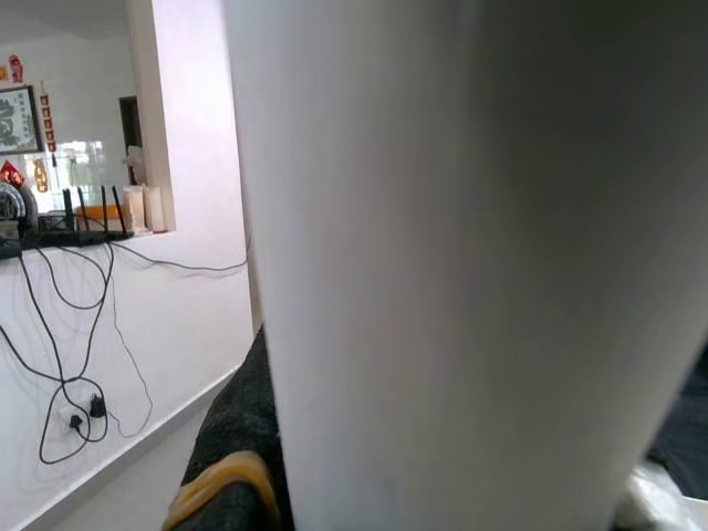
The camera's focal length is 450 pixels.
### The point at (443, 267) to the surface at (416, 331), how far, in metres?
0.009 meters

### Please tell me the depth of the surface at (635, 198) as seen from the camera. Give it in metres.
0.048 meters

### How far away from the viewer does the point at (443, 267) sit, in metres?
0.053 meters

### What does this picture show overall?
A large, blurry grey-white surface blocks much of the view of a room, with a white wall, dangling black cables and a ledge holding various items on the left.

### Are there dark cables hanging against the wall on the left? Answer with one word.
Yes

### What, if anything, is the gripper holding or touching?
Unclear; no gripper contact is plainly visible

